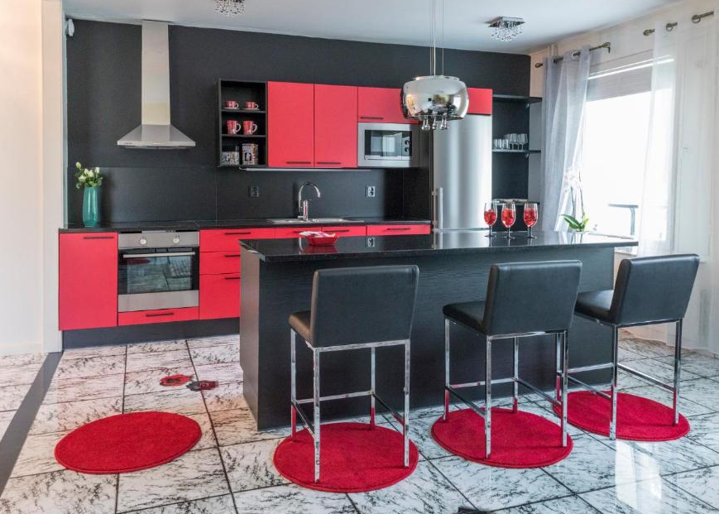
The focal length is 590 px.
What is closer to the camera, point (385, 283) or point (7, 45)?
point (385, 283)

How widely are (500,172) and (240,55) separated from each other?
3.02m

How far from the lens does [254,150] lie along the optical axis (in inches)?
209

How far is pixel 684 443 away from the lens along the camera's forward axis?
3039 mm

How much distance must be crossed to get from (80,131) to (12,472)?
10.8ft

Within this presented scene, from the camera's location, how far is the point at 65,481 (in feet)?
8.36

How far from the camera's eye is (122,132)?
516 cm

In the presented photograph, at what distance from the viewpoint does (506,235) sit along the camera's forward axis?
372 centimetres

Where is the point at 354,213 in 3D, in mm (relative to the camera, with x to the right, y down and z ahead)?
(-53, -452, 6084)

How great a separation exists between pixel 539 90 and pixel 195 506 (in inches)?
220

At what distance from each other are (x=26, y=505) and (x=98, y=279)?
2504 mm

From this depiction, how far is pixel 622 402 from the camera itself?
3575 mm

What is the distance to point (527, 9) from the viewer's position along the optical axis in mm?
4895

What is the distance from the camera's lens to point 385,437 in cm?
304

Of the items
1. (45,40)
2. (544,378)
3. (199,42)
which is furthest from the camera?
(199,42)

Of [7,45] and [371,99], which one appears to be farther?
[371,99]

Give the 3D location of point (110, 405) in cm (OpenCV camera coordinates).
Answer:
(-147, 88, 345)

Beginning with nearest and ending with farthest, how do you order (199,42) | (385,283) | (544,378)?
(385,283) < (544,378) < (199,42)

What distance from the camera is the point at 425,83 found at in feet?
10.2

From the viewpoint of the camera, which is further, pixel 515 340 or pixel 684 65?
pixel 684 65

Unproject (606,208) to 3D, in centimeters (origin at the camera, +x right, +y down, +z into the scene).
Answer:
(234, -46, 569)

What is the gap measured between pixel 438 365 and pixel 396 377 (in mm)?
275

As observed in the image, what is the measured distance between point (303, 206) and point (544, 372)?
289 centimetres
